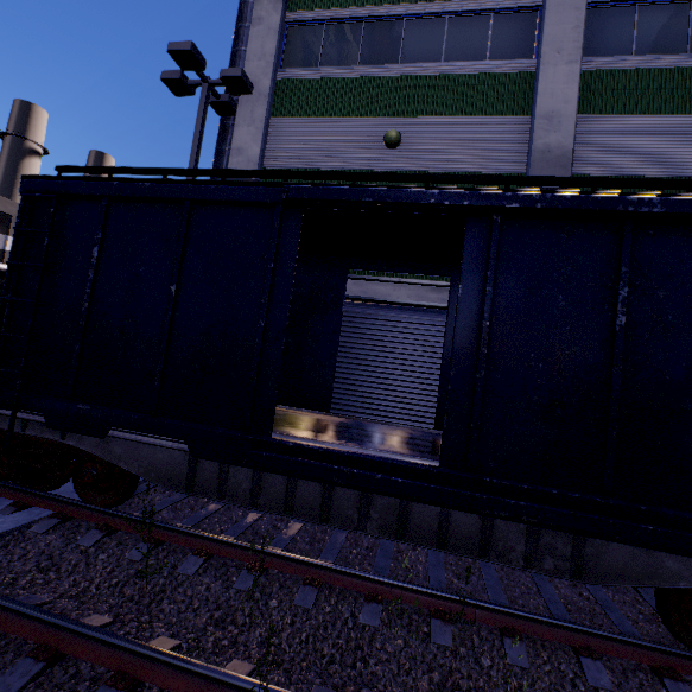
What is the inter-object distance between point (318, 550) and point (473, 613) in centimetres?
224

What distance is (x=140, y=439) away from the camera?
5.09 metres

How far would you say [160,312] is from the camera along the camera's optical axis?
5.14 m

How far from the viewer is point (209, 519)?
20.4 feet

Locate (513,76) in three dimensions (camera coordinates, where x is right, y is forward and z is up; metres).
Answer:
(4.26, 9.43, 6.87)

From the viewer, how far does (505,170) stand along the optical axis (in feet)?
30.5

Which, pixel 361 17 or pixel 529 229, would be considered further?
pixel 361 17

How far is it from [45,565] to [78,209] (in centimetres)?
472

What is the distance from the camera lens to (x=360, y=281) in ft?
32.4

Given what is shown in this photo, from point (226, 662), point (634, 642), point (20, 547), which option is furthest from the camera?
point (20, 547)

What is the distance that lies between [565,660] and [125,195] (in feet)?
25.3

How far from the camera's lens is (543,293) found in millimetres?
4162

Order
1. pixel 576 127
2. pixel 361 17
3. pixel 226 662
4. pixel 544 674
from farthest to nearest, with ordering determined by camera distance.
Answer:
pixel 361 17, pixel 576 127, pixel 544 674, pixel 226 662

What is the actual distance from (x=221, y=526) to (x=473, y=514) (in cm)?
389

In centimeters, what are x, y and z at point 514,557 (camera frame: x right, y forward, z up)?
(184, 419, -229)

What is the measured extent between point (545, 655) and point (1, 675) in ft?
16.0

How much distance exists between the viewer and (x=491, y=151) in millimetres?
9407

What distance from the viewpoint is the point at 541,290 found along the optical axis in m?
4.17

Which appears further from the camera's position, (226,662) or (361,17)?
(361,17)

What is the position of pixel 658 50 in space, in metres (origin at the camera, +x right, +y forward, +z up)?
(7.53, 8.88, 7.14)

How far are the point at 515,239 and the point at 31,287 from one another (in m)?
6.72

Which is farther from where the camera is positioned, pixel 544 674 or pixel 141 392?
pixel 141 392

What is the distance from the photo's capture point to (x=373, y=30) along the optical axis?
1043cm
